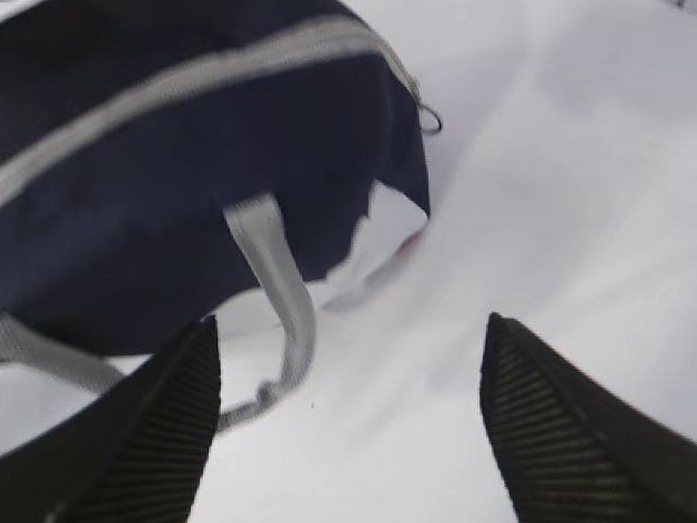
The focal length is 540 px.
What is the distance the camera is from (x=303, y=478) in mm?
377

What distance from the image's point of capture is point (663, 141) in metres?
0.371

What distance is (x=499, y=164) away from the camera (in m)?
0.396

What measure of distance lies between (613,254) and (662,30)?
0.171 metres

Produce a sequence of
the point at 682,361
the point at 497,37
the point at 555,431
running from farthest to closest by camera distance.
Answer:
the point at 497,37
the point at 682,361
the point at 555,431

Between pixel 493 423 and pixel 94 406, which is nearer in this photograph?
pixel 94 406

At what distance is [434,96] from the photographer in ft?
1.381

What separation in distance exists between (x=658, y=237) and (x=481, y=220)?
114 millimetres

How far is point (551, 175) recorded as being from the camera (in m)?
0.385

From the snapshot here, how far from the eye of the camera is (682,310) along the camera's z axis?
13.62 inches

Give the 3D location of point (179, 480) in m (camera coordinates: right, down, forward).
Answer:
(-0.030, 0.038, 0.098)

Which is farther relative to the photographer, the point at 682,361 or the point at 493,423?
the point at 682,361

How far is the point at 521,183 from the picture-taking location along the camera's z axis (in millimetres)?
389

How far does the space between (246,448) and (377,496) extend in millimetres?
97

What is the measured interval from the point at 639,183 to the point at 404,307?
7.09 inches

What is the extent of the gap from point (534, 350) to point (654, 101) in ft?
1.165

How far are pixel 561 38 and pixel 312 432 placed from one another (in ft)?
1.120

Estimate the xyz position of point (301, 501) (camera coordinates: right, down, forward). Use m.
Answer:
(-0.031, 0.160, 0.374)

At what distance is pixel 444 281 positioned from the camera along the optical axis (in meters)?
0.382

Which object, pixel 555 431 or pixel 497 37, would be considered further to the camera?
pixel 497 37

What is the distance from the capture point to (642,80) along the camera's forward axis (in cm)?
38.4

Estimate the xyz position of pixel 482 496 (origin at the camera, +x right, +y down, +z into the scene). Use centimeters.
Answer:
(8.3, 14.6, 34.7)

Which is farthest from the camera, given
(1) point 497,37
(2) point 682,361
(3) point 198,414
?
(1) point 497,37
